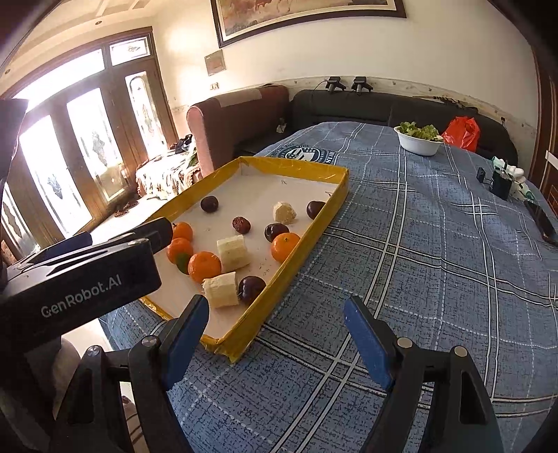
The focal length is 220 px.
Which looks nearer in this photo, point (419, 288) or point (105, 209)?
point (419, 288)

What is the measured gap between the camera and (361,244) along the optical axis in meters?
0.248

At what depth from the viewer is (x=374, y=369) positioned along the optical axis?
0.223 ft

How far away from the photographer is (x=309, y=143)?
541 millimetres

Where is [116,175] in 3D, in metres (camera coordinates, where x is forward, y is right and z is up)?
(2.304, -2.244, 0.914)

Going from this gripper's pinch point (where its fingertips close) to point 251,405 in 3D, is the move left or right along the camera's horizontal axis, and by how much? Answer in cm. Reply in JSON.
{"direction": "left", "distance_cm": 2.0}

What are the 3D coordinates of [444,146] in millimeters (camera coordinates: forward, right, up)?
(468, 532, 298)

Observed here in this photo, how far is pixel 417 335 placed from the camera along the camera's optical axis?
0.150 meters

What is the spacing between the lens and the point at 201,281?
20.9 cm

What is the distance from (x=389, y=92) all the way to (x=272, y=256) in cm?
174.7

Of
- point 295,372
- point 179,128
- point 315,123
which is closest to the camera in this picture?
point 295,372

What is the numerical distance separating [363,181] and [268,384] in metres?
0.359

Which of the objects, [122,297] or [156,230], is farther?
[156,230]

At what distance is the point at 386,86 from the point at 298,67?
79.3cm

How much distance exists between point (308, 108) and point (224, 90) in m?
1.256

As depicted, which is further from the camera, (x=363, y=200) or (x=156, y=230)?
(x=363, y=200)

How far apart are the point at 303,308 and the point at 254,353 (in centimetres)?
6.2

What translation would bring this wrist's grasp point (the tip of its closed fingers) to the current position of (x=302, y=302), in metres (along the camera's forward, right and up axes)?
(0.071, 0.025, -0.024)

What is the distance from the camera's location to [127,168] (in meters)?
2.399

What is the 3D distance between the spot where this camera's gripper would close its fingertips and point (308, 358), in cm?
7.1

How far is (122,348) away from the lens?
167mm

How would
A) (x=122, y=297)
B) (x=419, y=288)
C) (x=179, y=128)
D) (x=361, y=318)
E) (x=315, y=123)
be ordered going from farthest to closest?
(x=179, y=128) > (x=315, y=123) > (x=419, y=288) > (x=361, y=318) > (x=122, y=297)

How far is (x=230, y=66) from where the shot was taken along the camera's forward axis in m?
1.749

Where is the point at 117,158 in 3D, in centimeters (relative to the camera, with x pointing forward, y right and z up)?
(220.9, -221.0, 115.0)

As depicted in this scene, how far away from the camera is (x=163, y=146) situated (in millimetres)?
2773

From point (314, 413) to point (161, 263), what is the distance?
0.250 m

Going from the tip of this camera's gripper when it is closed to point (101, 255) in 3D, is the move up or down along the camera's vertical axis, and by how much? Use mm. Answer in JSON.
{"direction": "up", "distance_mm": 31}
